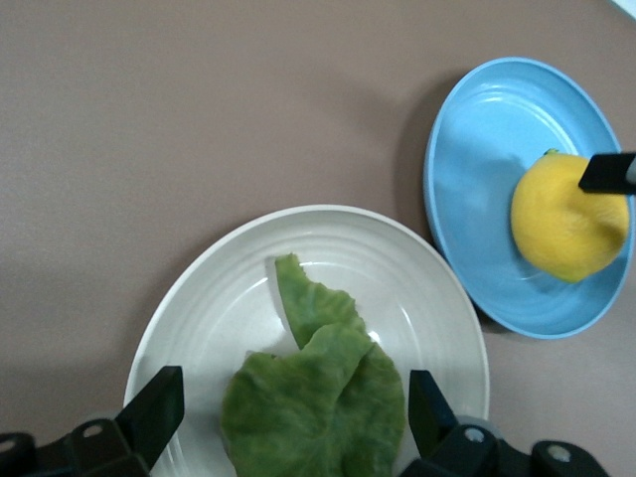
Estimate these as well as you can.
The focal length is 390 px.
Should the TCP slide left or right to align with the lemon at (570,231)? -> right
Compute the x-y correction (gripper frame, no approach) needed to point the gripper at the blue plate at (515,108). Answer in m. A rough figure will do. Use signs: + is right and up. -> (0.16, 0.15)
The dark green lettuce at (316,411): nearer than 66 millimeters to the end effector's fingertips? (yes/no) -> Yes.
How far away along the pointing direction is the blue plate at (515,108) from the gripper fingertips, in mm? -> 142
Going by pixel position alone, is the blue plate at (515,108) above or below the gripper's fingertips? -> Above.
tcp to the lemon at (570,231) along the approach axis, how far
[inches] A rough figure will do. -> 3
